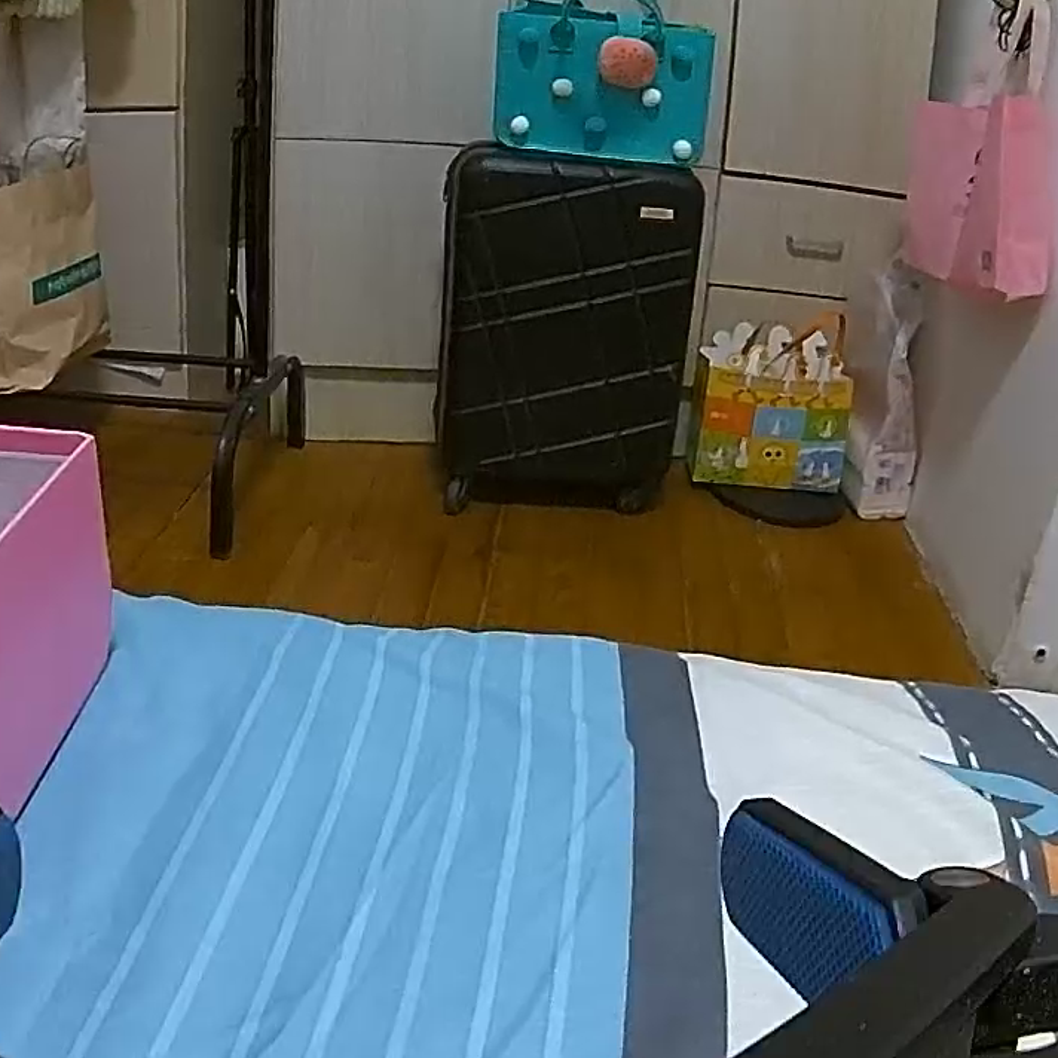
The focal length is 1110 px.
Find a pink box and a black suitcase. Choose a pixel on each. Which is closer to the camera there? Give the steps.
Pink box: at (23, 630), depth ≈ 40.5 cm
Black suitcase: at (568, 274), depth ≈ 148.7 cm
Comparison: 40.5 < 148.7
Closer: pink box
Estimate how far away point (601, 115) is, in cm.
140.7
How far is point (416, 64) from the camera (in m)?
1.544
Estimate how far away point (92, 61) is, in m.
1.649
